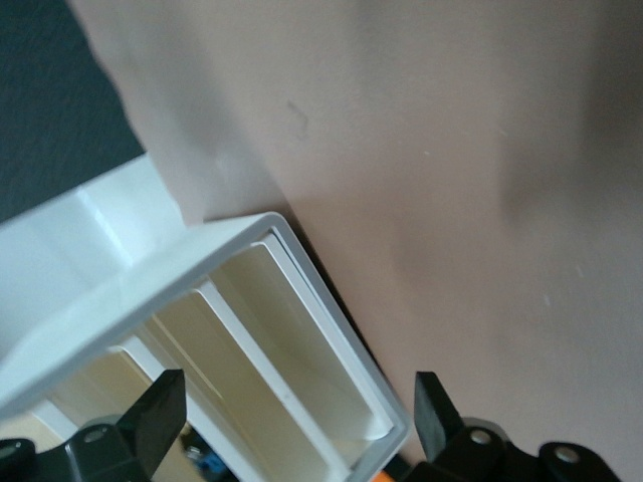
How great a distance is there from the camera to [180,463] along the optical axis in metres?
0.318

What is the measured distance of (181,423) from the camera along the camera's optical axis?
0.148 metres

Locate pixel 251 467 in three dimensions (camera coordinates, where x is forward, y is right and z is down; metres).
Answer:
(0.333, -0.063, 0.192)

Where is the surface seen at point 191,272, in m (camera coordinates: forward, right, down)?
(0.302, -0.103, 0.021)

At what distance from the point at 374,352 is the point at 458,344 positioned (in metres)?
0.143

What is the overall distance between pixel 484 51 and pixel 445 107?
28mm

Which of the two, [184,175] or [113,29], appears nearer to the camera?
[113,29]

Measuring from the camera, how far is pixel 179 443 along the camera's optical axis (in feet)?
1.043

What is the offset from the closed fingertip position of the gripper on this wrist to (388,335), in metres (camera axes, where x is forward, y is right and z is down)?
(0.170, 0.065, 0.016)

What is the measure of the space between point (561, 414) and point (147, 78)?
49.2 centimetres

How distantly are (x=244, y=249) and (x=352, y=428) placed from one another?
256 mm

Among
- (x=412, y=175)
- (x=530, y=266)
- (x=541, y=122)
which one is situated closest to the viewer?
(x=541, y=122)

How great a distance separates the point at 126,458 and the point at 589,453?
0.372 feet

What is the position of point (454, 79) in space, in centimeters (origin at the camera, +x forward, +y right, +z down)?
(14.9, 5.0, -6.4)

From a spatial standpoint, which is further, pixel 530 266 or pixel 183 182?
pixel 183 182

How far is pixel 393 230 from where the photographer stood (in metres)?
0.238

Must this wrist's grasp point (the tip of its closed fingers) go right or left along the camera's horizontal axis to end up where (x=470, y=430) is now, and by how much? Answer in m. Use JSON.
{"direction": "right", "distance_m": 0.051}

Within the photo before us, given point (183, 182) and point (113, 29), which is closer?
point (113, 29)

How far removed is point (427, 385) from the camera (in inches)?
5.30

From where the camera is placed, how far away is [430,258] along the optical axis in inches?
8.87

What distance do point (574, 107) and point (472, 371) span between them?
0.188 meters

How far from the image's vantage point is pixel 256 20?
0.729ft

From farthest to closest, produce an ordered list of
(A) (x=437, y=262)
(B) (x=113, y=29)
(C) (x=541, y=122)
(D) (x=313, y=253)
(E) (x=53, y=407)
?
(B) (x=113, y=29) > (D) (x=313, y=253) > (E) (x=53, y=407) > (A) (x=437, y=262) > (C) (x=541, y=122)

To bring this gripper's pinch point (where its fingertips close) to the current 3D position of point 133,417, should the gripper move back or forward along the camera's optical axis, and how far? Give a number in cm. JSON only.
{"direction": "back", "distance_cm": 4.8}

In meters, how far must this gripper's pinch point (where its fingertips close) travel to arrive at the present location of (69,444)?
0.085

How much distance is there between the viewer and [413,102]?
170 mm

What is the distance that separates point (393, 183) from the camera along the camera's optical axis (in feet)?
0.697
